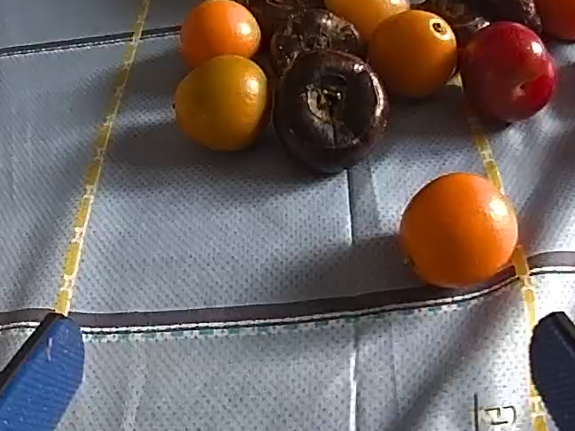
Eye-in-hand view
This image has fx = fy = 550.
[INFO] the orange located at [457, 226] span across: 3.5 centimetres
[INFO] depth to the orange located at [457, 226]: 15.5 centimetres
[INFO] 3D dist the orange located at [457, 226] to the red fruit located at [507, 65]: 8.1 centimetres
